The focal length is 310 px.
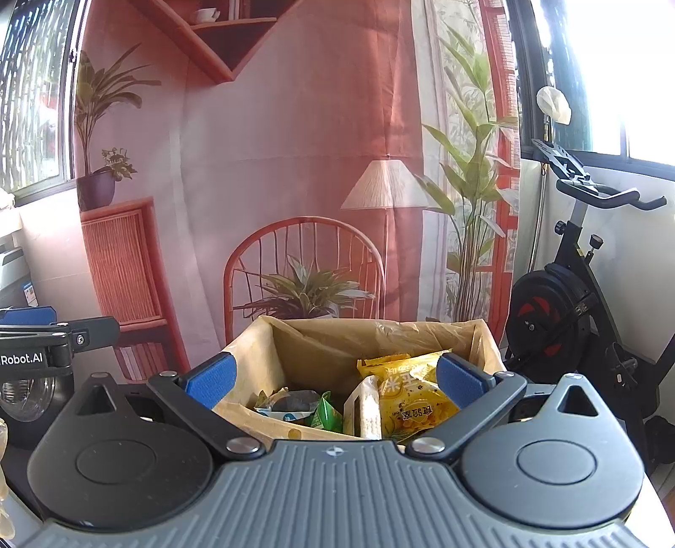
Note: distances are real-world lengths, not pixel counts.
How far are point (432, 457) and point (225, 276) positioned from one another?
2.256ft

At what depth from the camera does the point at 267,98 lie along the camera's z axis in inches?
23.19

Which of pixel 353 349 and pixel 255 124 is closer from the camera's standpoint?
pixel 353 349

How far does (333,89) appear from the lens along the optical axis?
61.9 cm

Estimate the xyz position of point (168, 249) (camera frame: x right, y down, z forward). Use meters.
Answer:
(-0.363, -0.062, 0.622)

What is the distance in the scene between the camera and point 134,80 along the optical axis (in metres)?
0.48

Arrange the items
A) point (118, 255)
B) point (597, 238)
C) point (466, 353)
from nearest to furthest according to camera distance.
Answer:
point (466, 353)
point (118, 255)
point (597, 238)

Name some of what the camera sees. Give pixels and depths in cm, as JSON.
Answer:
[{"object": "pale wrapped bar", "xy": [366, 407], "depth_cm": 29.1}, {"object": "cardboard box", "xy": [262, 350], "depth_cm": 39.6}, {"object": "yellow corn-snack packet", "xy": [411, 401], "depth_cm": 29.7}, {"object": "exercise bike", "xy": [565, 304], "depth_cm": 93.4}, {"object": "green sachet", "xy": [327, 415], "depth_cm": 30.6}, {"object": "printed backdrop", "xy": [295, 169], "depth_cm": 65.7}]

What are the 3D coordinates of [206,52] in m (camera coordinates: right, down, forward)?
(-0.278, -0.491, 0.514)

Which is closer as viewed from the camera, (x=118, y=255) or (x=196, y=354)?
(x=118, y=255)

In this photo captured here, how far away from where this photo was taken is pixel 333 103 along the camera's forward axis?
0.63m

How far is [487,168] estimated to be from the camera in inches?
31.29

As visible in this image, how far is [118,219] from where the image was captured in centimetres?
56.3

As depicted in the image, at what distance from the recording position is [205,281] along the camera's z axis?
2.221 feet

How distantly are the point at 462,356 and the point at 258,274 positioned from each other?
491mm

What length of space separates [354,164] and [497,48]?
2.111 feet

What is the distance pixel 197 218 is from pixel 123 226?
6.87 inches

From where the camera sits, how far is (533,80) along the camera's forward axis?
1.14 meters
